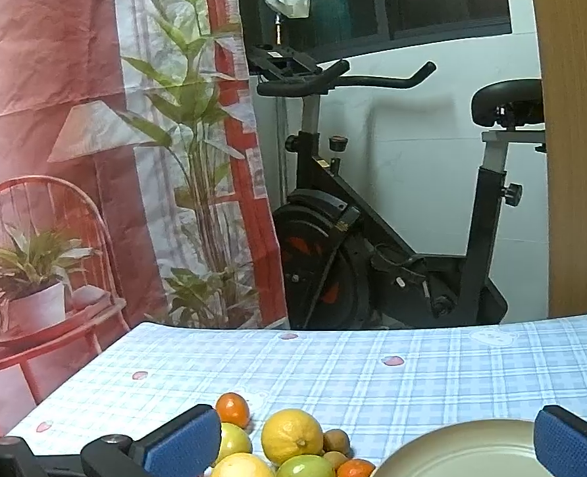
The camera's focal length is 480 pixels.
the printed backdrop at column 16, row 116 depth value:
36.4 inches
more distant of the exercise bike at column 378, row 222 / the tablecloth at column 444, row 373:
the exercise bike
farther from viewpoint the spot at column 176, row 100 vs the spot at column 11, row 74:
the spot at column 176, row 100
depth reading for the spot at column 464, row 269:
45.9 inches
the spot at column 581, row 324 observed depth:
22.1 inches
foreground pick, the spot at column 220, row 231 vs the spot at column 165, row 420:
the spot at column 165, row 420
viewer distance to the spot at column 272, row 51:
56.7 inches
